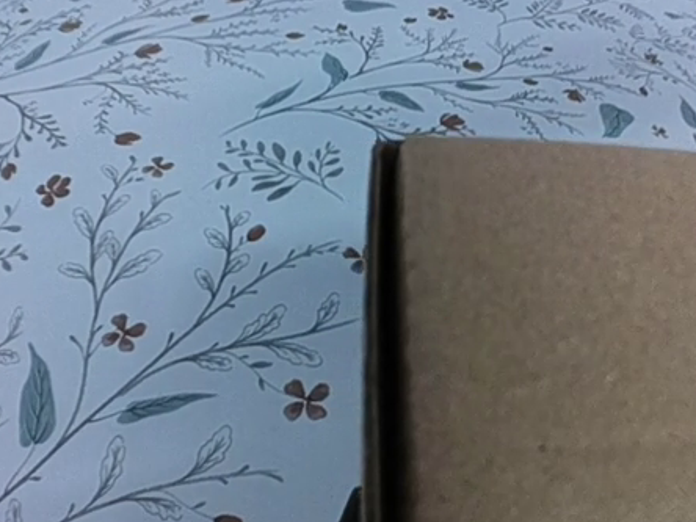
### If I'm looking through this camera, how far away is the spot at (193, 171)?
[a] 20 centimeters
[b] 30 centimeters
[a] 20 centimeters

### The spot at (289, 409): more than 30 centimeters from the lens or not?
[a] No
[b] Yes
[a] No

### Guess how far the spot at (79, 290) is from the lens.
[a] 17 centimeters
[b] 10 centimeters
[a] 17 centimeters

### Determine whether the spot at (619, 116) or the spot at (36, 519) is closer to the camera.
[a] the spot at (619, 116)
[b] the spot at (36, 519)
[b] the spot at (36, 519)

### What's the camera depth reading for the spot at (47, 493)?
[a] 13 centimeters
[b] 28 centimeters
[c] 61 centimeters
[a] 13 centimeters

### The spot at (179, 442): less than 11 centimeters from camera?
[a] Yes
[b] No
[b] No

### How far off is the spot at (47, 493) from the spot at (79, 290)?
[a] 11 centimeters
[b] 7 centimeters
[b] 7 centimeters

